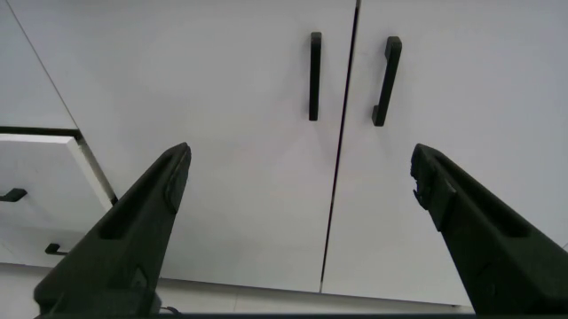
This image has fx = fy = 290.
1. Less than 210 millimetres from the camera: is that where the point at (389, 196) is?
No.
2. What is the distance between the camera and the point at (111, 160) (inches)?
About 19 inches from the camera.
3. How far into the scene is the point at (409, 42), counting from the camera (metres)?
Roughly 0.34 metres.
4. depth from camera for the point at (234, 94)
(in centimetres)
The camera is 39 centimetres from the point at (234, 94).
